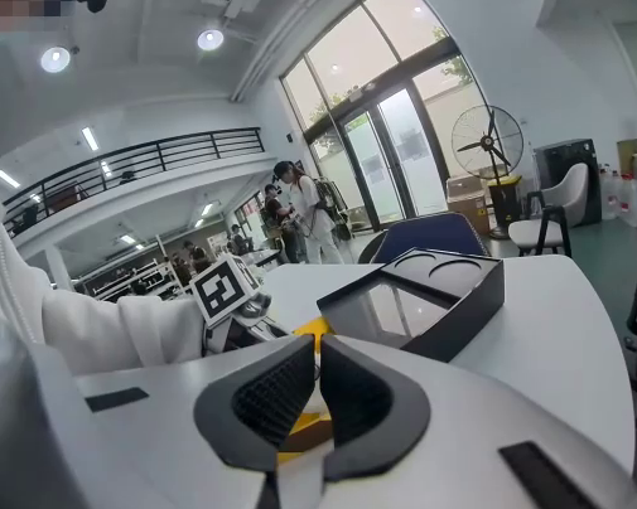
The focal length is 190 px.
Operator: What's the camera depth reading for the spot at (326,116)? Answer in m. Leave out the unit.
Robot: 3.46
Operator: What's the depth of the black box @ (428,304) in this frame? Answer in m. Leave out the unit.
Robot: 0.23
